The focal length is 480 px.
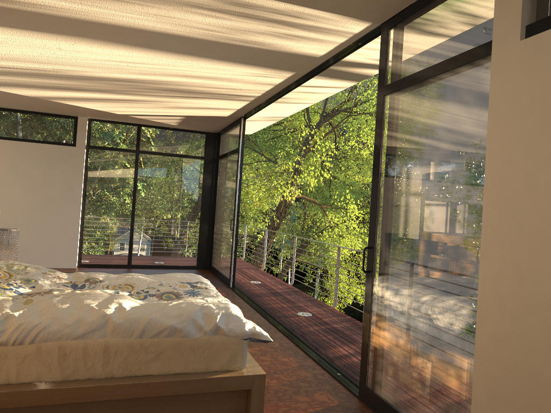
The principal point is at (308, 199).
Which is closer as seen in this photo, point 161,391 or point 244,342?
point 161,391

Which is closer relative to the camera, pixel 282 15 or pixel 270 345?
pixel 282 15

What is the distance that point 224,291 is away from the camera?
6570mm

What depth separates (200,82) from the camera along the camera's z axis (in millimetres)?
4482

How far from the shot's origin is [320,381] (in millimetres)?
3391

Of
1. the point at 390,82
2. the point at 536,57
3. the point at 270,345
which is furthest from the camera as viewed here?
the point at 270,345

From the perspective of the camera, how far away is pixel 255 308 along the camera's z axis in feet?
18.3

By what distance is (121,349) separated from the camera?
2503 millimetres

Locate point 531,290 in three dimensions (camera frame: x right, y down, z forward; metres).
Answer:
(0.86, 0.35, 1.84)

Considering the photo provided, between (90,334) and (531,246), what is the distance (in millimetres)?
2167

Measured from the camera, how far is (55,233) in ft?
25.1

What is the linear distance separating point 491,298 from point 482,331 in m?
0.16

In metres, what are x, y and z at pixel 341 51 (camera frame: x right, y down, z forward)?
(0.26, -1.17, 3.77)

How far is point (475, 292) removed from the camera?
2174 mm

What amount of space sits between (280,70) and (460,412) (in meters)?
3.10

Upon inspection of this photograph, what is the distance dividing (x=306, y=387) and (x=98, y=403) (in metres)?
1.35

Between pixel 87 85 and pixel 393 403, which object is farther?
pixel 87 85

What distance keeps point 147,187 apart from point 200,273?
5.79 feet

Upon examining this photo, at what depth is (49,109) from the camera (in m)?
6.48

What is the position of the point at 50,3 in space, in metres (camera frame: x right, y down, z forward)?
(-1.31, -1.00, 2.42)

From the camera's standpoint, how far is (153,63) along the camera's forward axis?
3.70 m

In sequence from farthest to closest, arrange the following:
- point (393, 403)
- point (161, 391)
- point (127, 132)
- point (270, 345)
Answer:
point (127, 132) > point (270, 345) > point (393, 403) > point (161, 391)

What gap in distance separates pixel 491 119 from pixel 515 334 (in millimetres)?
918
